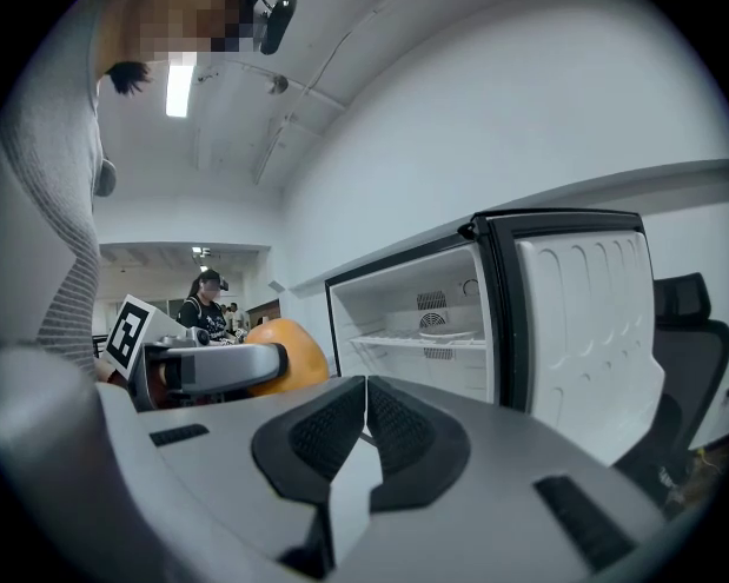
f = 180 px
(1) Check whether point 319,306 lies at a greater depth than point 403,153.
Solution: yep
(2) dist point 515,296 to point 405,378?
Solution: approx. 48.7 centimeters
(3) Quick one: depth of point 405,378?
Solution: approx. 55.3 centimeters
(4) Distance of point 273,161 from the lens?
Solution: approx. 201.8 centimeters
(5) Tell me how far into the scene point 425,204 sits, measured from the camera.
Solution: approx. 89.7 centimeters
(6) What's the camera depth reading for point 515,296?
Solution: approx. 15.9 centimeters
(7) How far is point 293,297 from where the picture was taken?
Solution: approx. 236.3 centimeters
